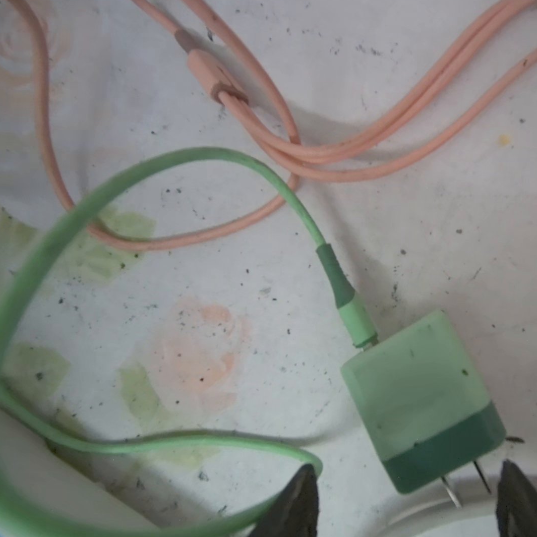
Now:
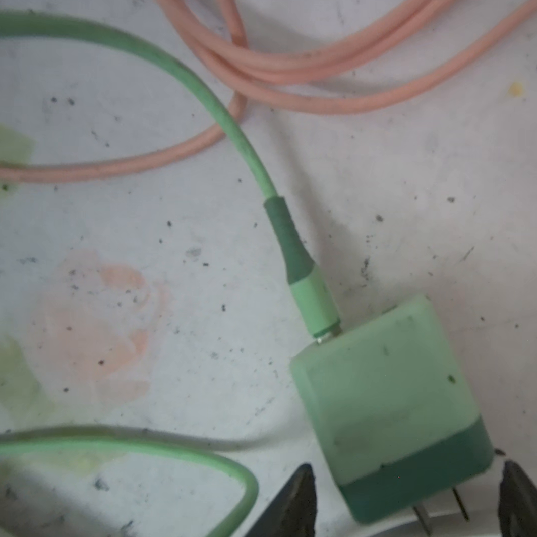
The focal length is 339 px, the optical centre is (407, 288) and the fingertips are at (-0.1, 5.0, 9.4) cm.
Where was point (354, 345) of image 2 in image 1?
[387, 350]
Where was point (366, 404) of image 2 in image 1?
[399, 395]
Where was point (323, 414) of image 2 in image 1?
[368, 405]
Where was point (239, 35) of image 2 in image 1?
[294, 135]
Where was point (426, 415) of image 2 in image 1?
[447, 401]
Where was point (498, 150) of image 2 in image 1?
[494, 188]
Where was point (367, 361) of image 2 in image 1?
[398, 362]
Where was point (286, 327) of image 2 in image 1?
[336, 343]
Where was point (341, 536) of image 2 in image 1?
[389, 516]
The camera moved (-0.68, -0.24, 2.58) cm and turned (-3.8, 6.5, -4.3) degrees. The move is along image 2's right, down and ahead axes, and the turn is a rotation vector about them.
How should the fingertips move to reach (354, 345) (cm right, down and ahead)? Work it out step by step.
In image 1: (387, 350)
Lens distortion: small, but non-square pixels can throw off triangulation
Depth by eye ~ 8.7 cm
Right of the camera ~ -1.4 cm
Down from the camera ~ 1.3 cm
From the fingertips = (right, down, depth) - fingertips = (-1.4, 1.3, 8.7) - (-0.1, 5.0, 9.4) = (-1.3, -3.7, -0.7) cm
Between the fingers? no
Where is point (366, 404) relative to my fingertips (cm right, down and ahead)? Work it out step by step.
In image 1: (399, 395)
Lens distortion: small
With the camera's turn undone = (399, 395) rotated by (3.8, -6.5, 4.3) degrees = (354, 369)
Shift in y = 369 - 404 = -35 px
Pixels from centre = 369 - 288 = 81 px
Depth = (focal length * move down - pixels from centre * move ahead) / shift = (339 * (-0.24) - 81 * 2.58) / (-35) = (-81.36 - 208.98) / (-35) = -290.34 / (-35) = 8.3 cm
Right of the camera ~ -1.0 cm
Down from the camera ~ 2.6 cm
From the fingertips = (right, down, depth) - fingertips = (-1.0, 2.6, 8.3) - (-0.1, 5.0, 9.4) = (-0.9, -2.4, -1.1) cm
Between the fingers? no
